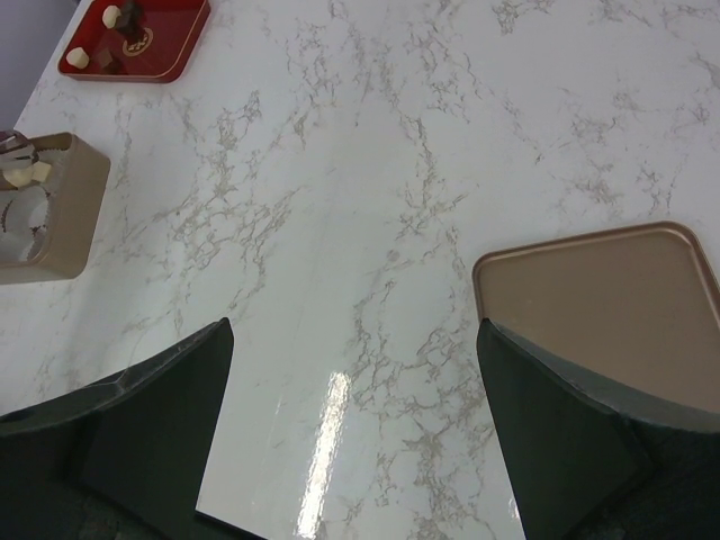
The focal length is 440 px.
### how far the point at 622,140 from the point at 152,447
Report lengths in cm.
47.1 cm.

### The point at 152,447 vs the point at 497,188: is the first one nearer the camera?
Yes.

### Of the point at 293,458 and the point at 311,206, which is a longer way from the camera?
The point at 311,206.

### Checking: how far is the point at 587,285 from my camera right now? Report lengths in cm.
38.2 cm.

